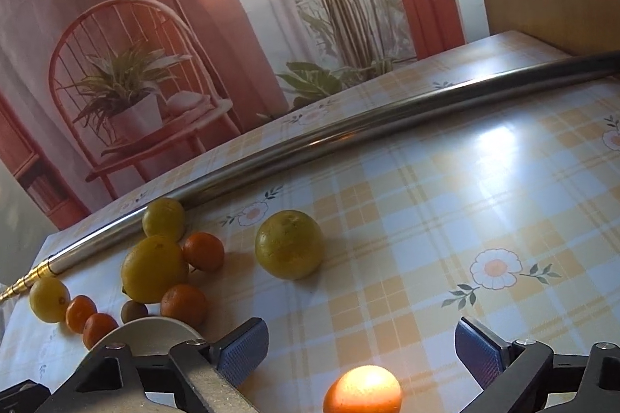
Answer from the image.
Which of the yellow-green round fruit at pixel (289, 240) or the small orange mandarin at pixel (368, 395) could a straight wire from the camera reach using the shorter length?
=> the small orange mandarin
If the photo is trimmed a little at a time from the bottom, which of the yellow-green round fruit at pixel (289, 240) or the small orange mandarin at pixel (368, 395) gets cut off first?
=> the small orange mandarin
